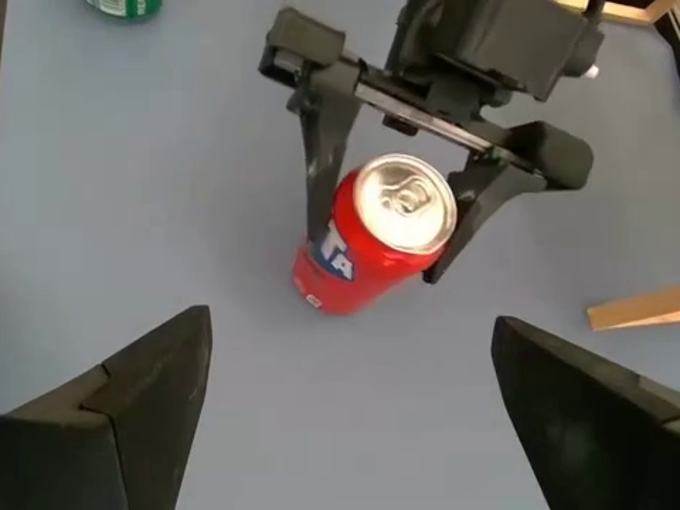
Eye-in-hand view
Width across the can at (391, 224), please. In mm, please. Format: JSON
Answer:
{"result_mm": 56}
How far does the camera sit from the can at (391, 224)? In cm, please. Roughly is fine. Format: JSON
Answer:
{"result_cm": 23}
